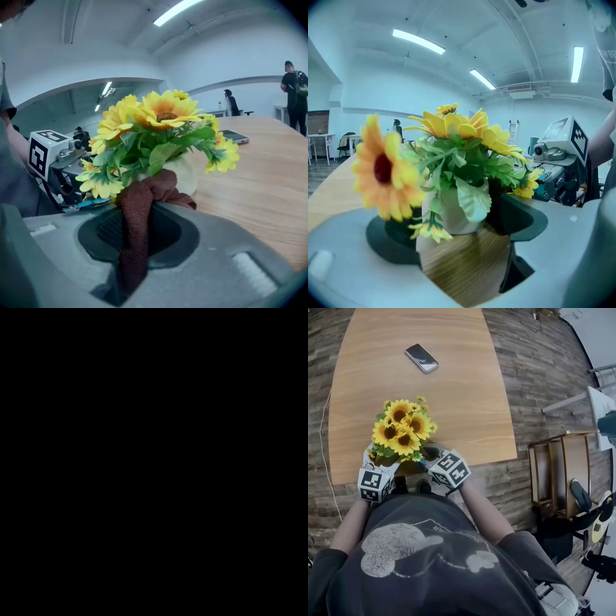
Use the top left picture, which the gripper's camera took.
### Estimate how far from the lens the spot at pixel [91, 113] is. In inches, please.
195.3

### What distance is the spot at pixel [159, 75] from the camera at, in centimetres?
251.1

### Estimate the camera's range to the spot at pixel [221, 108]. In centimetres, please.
168.2

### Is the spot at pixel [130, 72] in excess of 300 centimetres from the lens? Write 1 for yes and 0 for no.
0

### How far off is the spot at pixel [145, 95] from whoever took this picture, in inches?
147.3

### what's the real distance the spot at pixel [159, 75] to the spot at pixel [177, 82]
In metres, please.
0.657

